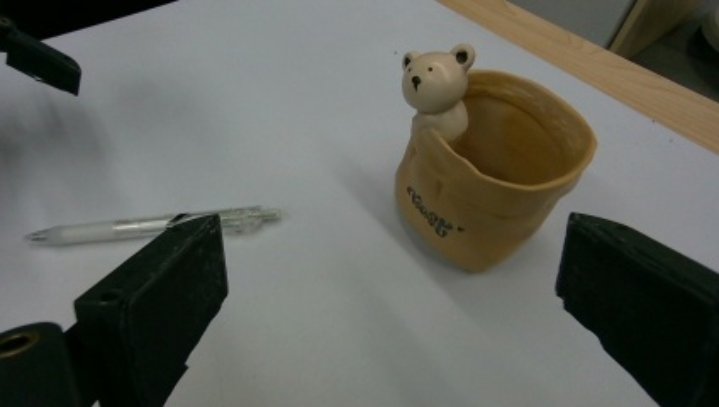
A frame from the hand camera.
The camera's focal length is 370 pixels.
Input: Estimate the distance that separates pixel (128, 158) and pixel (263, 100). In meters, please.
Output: 0.107 meters
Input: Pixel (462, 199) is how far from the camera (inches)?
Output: 6.4 inches
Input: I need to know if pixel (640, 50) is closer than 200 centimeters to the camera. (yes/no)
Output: yes
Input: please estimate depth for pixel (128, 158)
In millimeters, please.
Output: 260 millimeters
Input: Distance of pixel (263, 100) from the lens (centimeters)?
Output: 29.5 centimeters
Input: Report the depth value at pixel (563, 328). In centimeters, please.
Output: 18.6 centimeters
